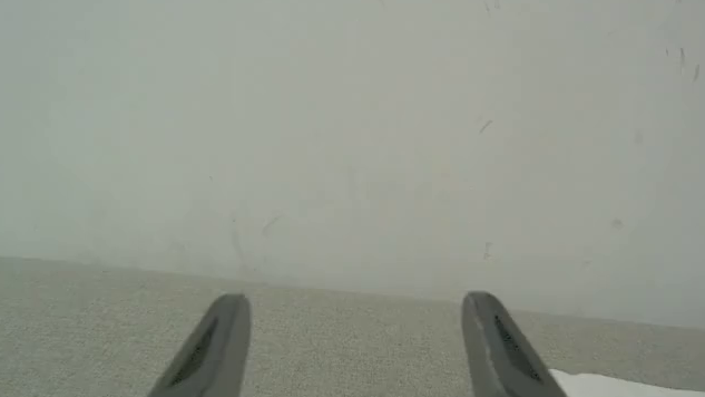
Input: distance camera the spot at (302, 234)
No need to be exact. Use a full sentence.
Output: Measured from the camera, the spot at (302, 234) is 0.58m away.
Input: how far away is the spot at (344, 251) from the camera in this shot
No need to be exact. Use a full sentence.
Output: The spot at (344, 251) sits 0.58m from the camera.
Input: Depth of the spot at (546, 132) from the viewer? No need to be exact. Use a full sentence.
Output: The spot at (546, 132) sits 0.52m from the camera.
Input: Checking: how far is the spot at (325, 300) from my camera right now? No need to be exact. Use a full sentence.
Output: The estimated depth of the spot at (325, 300) from the camera is 0.42m.
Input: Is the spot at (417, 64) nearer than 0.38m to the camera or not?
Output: no
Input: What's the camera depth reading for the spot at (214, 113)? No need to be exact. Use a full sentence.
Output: By my estimate, the spot at (214, 113) is 0.53m from the camera.
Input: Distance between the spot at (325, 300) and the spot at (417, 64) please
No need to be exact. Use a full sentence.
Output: Measured point to point, the spot at (325, 300) and the spot at (417, 64) are 0.23m apart.
